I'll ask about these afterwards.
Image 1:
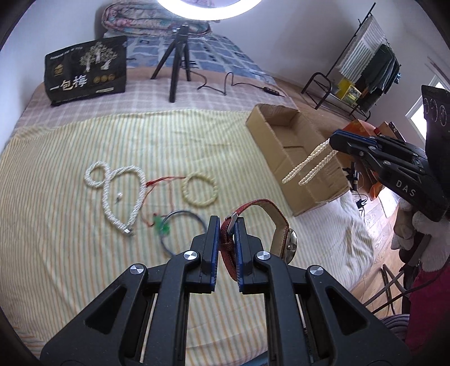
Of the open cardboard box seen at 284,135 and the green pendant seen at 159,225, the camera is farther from the open cardboard box.
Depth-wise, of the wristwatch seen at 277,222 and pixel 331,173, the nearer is the wristwatch seen at 277,222.
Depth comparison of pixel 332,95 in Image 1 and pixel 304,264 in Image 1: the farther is pixel 332,95 in Image 1.
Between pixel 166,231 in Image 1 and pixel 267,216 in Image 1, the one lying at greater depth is pixel 267,216 in Image 1.
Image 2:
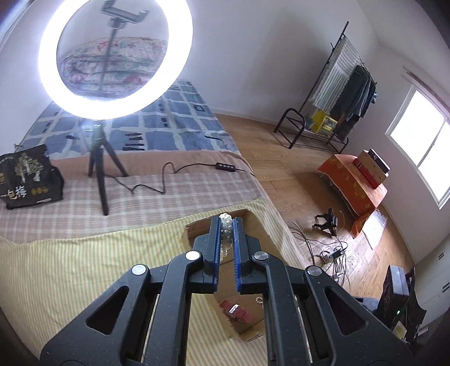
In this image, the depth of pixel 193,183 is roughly 19.3 inches.
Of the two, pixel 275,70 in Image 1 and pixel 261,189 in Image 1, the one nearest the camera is pixel 261,189 in Image 1.
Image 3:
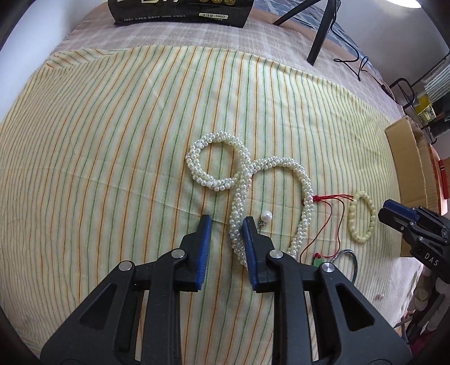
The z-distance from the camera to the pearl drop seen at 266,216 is 5.0 inches.
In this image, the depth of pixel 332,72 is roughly 9.0 inches.
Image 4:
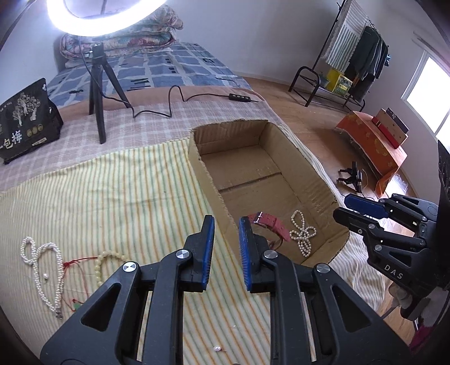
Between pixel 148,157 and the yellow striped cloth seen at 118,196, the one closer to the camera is the yellow striped cloth seen at 118,196.
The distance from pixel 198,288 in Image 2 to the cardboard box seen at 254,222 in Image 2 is 13.7 inches.
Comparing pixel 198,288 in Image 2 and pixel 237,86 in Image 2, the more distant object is pixel 237,86 in Image 2.
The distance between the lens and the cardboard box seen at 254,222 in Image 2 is 15.5 inches.
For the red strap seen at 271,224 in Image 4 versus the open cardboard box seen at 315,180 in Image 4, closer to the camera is the red strap.
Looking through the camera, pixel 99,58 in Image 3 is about 5.2 inches away.
